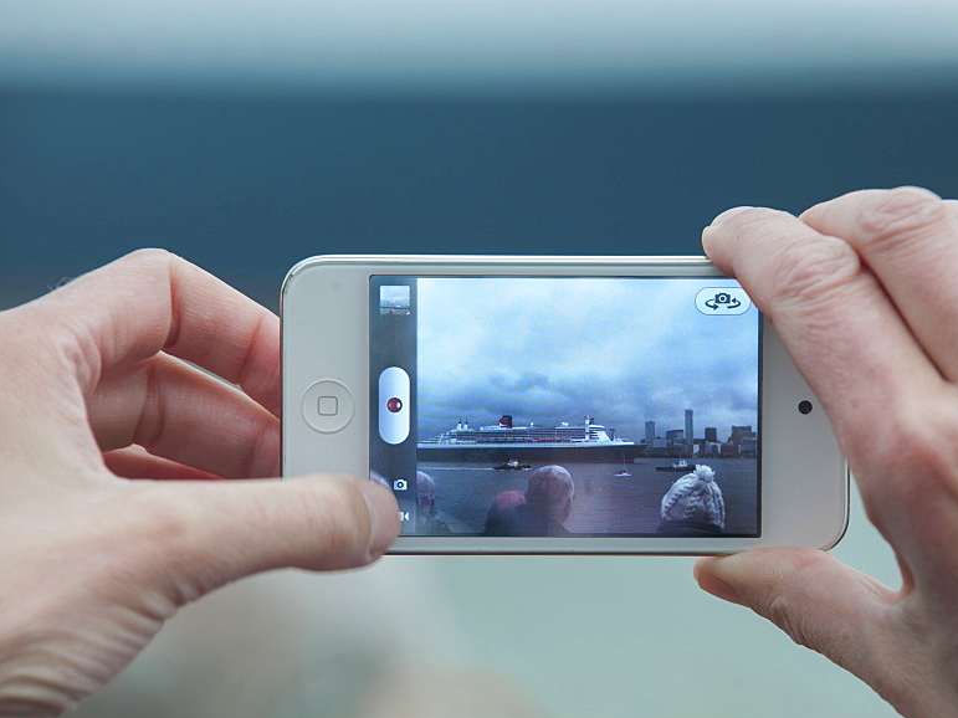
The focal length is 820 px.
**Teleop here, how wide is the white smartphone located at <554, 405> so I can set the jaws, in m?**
0.065 m, roughly.

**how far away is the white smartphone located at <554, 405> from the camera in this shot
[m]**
It's about 0.179 m away.

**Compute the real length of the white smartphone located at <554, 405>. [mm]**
close to 125 mm

